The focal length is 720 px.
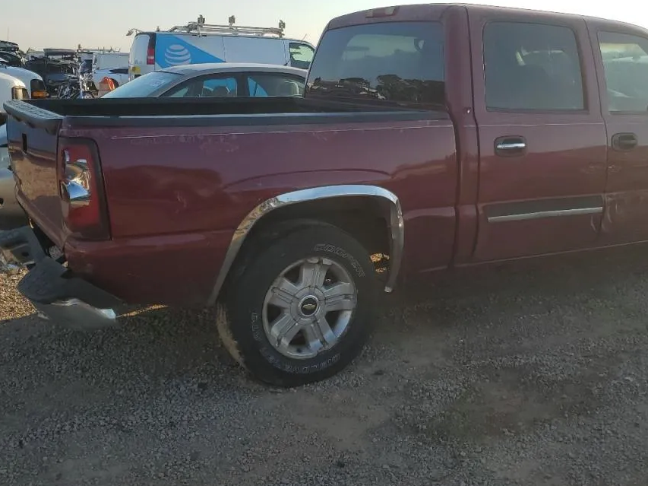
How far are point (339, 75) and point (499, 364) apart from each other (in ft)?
7.18

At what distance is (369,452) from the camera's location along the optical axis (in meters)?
3.12

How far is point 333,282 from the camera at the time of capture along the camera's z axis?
12.3 feet

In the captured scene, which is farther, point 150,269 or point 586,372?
point 586,372

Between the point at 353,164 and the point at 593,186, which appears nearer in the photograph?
the point at 353,164

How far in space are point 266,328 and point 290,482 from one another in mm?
825

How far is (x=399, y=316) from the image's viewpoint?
15.2ft

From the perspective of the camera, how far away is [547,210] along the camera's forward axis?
13.6ft

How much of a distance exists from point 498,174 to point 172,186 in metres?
1.80

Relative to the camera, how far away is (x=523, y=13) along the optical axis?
4126 millimetres

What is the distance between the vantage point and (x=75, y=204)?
3.05 m

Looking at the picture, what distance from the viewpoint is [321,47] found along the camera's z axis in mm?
5091

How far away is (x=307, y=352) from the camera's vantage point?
12.1ft

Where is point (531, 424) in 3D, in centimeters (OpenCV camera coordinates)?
(96, 84, 328)

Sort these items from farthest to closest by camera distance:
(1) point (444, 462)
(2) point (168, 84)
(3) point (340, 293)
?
(2) point (168, 84) → (3) point (340, 293) → (1) point (444, 462)

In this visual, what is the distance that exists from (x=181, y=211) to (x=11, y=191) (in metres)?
3.65

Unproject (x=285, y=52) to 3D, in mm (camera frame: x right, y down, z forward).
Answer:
(-794, -3927, 14769)

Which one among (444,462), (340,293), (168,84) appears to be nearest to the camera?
(444,462)

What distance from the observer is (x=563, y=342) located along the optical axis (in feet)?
13.7

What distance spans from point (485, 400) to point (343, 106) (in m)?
2.03

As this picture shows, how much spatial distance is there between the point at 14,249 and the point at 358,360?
73.8 inches

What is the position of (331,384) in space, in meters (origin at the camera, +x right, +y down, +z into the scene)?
(0.04, 0.72, 3.73)

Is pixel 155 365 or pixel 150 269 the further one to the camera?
pixel 155 365
